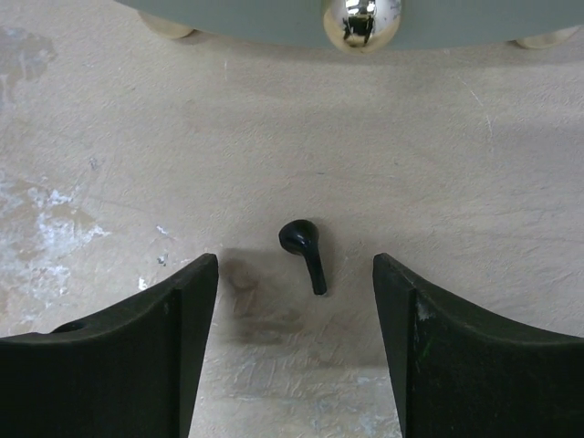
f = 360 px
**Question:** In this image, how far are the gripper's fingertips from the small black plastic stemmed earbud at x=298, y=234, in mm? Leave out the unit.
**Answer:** 11

